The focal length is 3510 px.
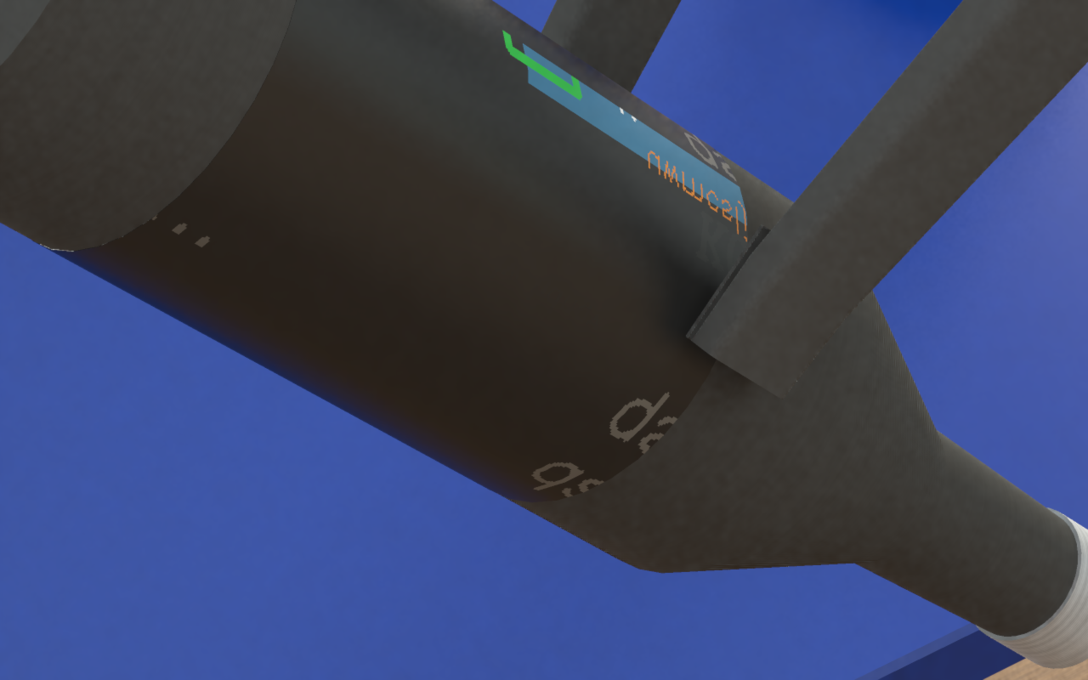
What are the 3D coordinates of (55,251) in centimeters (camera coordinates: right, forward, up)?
(-8.1, 58.1, 1.5)

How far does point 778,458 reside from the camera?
0.64m

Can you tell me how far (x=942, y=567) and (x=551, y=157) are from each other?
153 millimetres

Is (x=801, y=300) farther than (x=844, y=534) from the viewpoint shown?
No

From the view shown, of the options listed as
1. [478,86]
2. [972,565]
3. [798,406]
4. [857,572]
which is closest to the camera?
[478,86]

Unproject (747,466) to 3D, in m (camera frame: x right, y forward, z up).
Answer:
(0.037, 0.637, -0.023)

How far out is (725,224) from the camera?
0.63 metres

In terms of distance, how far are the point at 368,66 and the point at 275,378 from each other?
0.46m

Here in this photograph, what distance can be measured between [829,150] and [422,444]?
1.638ft

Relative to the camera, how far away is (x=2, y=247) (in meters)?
1.06

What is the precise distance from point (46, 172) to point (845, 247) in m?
0.14

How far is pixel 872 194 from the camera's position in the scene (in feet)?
1.98

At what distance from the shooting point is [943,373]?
1.04 metres

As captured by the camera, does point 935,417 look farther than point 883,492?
Yes

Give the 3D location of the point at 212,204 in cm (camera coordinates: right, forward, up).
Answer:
(-5.3, 56.3, 2.2)

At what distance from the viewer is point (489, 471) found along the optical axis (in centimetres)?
63.2

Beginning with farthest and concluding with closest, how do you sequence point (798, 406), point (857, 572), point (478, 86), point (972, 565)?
point (857, 572), point (972, 565), point (798, 406), point (478, 86)

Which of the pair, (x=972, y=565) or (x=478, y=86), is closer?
(x=478, y=86)

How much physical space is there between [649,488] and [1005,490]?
10.9cm

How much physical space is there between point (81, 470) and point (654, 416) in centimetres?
40.0

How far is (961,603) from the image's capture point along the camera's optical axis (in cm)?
71.6

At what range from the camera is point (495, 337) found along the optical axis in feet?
1.97

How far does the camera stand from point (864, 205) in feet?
1.99
